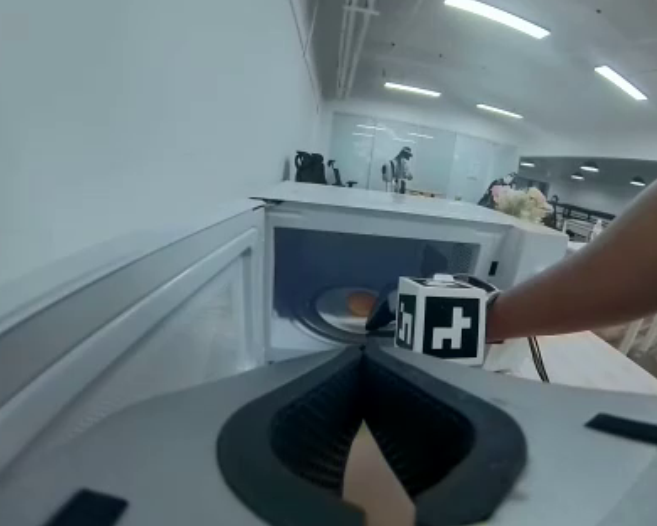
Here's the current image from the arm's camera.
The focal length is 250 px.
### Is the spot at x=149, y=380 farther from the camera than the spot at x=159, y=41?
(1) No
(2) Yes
(1)

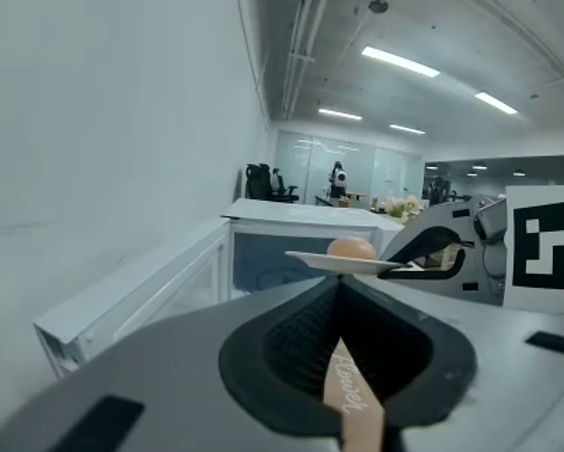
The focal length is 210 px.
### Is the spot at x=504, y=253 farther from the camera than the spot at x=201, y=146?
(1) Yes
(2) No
(2)

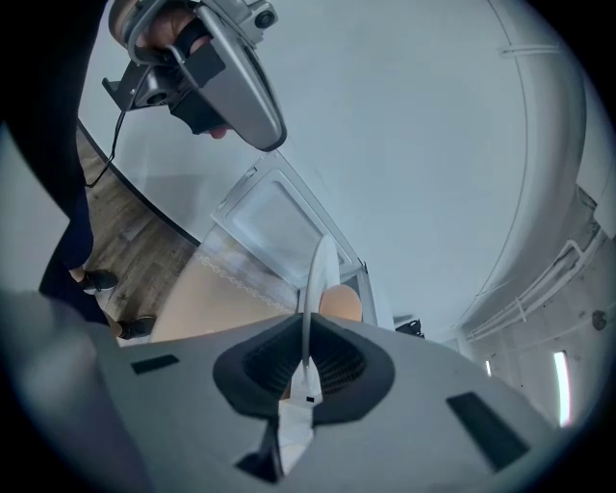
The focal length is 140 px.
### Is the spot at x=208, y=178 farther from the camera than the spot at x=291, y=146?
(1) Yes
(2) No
(1)

